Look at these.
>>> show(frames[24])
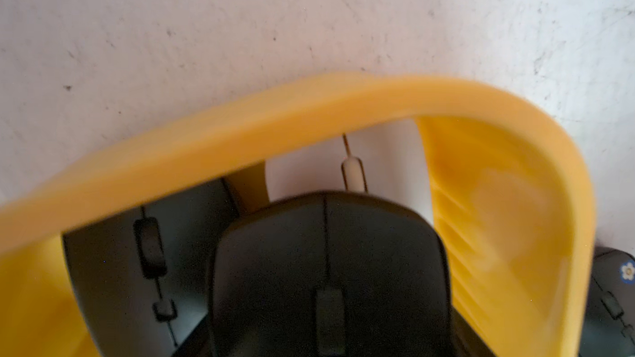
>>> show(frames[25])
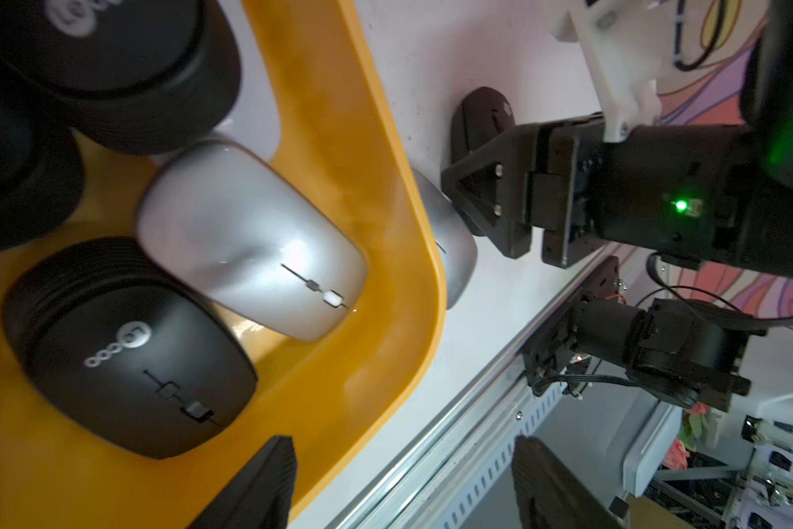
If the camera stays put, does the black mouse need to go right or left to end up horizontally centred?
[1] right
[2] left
[1]
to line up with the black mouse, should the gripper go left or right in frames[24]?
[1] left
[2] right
[2]
